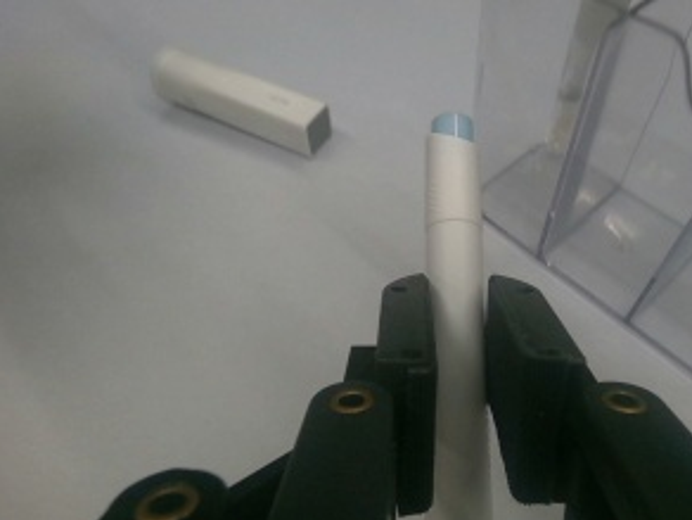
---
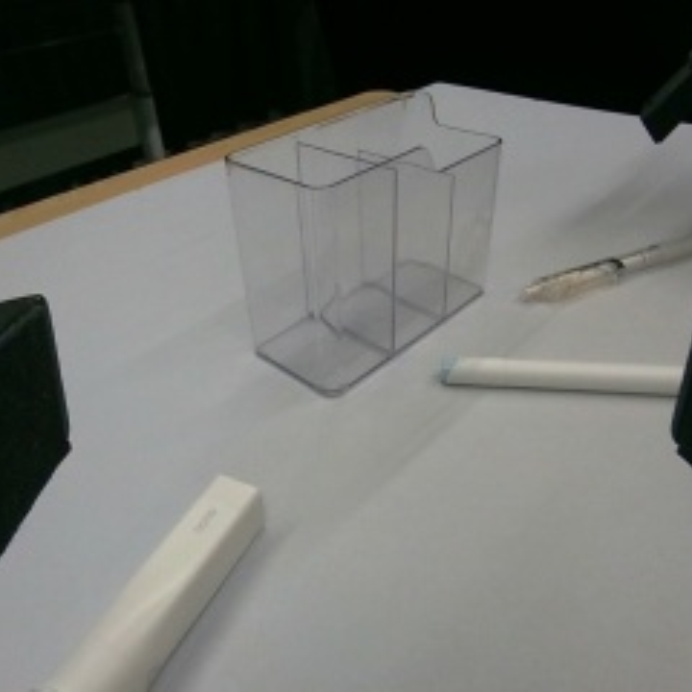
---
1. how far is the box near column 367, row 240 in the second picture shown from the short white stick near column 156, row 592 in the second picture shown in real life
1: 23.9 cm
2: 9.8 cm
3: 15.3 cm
3
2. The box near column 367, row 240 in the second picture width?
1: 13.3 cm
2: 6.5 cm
1
